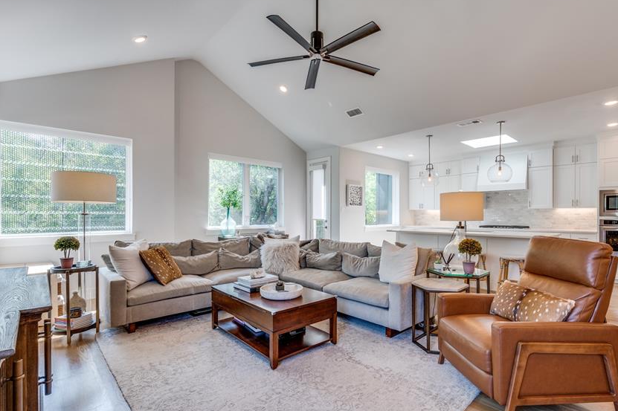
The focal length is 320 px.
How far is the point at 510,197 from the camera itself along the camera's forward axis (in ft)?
21.7

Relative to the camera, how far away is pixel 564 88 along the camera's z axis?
365 centimetres

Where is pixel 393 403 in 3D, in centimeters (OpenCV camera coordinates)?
(53, 125, 197)

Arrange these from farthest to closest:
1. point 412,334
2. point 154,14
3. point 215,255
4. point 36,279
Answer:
point 215,255 → point 154,14 → point 412,334 → point 36,279

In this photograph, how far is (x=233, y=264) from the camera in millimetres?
4394

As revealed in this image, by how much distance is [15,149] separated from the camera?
4123 mm

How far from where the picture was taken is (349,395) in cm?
207

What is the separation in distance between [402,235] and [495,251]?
173cm

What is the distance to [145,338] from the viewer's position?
121 inches

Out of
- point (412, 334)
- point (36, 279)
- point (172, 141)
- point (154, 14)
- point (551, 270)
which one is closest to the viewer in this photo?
point (36, 279)

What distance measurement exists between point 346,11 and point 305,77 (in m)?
1.31

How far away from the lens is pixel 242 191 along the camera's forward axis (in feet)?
20.3

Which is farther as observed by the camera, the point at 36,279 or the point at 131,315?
the point at 131,315

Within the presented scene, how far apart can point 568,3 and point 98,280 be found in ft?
16.8

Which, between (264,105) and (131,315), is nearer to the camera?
(131,315)

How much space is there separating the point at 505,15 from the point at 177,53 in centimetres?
425

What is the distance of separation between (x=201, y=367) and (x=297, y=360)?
73 cm

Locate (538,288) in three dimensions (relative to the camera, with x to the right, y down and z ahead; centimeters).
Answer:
(164, 60, 223)

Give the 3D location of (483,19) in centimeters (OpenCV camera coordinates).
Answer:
(172, -182, 320)

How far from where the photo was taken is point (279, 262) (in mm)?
4263

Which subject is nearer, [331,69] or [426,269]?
[426,269]

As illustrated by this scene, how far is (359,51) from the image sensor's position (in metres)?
4.05

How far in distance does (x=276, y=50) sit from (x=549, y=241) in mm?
3970
